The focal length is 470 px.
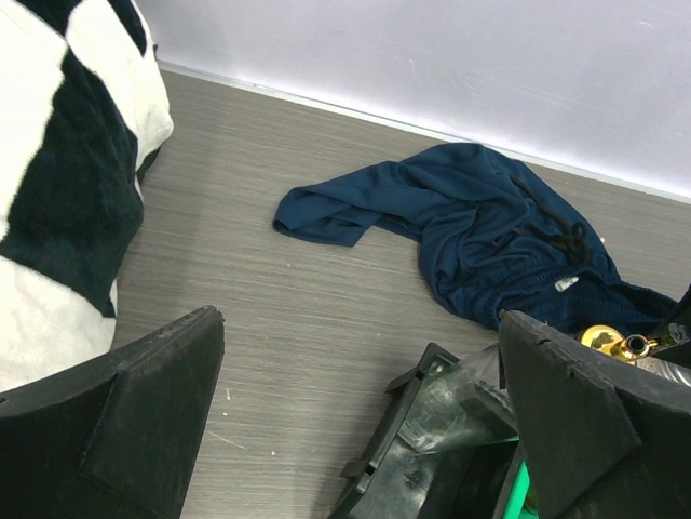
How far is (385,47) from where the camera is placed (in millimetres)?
548

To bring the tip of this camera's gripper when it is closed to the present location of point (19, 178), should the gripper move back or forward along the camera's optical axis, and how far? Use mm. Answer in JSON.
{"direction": "forward", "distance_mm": 112}

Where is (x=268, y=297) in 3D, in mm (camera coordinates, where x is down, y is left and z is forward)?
(39, 78, 483)

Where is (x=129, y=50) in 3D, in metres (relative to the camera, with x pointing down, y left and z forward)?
(-0.157, 0.162, 0.356)

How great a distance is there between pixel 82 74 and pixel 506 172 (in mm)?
474

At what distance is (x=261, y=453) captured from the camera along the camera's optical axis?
16.52 inches

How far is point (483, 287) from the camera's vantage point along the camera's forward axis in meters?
0.519

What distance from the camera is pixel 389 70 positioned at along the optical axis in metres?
0.576

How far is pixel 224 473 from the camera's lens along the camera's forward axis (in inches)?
15.97

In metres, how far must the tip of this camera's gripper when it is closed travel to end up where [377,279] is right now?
0.374

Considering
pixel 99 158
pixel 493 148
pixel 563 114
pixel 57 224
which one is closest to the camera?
pixel 57 224

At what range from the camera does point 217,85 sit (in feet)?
1.911

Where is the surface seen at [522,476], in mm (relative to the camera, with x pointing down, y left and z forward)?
(183, -150, 385)

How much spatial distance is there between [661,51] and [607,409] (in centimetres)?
60.4

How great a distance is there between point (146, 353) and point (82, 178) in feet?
0.810

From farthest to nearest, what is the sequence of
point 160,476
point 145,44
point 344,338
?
point 344,338, point 145,44, point 160,476

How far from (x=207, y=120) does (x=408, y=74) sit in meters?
0.251

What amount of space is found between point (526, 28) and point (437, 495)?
50.1cm

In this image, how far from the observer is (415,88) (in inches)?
23.49

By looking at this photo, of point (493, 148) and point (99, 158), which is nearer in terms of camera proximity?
point (99, 158)

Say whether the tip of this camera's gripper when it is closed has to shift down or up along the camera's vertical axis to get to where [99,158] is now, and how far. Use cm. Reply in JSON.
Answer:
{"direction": "up", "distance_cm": 8.7}

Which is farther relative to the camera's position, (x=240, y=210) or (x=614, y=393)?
(x=240, y=210)

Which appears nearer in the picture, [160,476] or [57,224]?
[160,476]

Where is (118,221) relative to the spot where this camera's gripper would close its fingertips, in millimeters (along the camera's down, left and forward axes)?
(-46, 167, 192)

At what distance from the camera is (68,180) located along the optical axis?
29.5cm

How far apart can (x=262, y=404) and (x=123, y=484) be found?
0.360 metres

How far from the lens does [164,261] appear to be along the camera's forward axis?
0.473m
